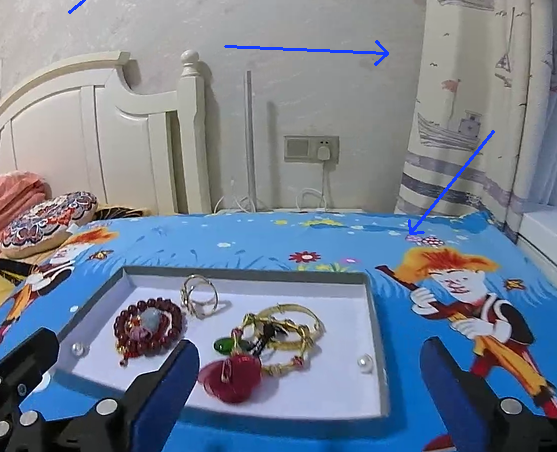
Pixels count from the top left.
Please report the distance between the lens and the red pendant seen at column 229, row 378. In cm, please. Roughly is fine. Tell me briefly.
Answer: Maybe 20 centimeters.
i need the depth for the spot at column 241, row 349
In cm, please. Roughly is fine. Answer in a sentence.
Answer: That's 24 centimeters.
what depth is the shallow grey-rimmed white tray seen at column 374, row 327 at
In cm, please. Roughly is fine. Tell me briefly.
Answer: Roughly 24 centimeters from the viewpoint.
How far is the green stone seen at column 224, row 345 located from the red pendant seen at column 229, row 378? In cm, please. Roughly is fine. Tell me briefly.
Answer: Estimated: 5 centimeters.
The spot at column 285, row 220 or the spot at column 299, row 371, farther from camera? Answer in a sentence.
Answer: The spot at column 285, row 220 is more distant.
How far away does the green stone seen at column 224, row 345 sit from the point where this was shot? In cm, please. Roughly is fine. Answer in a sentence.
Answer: I'd estimate 25 centimeters.
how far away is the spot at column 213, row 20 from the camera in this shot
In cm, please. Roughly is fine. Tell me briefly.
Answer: 86 centimeters, roughly.
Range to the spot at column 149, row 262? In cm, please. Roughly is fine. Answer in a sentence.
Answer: That's 42 centimeters.
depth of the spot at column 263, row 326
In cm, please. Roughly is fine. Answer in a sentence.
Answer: The camera is 26 centimeters from the spot at column 263, row 326.
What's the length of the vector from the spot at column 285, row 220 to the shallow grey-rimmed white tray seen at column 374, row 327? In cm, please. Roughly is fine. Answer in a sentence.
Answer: They're about 32 centimeters apart.
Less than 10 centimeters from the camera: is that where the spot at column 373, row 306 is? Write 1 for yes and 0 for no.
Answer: 0
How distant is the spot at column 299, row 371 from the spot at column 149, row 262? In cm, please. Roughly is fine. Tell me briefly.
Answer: approx 29 centimeters
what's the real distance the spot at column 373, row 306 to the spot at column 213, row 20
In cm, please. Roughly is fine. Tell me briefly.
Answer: Just about 103 centimeters.
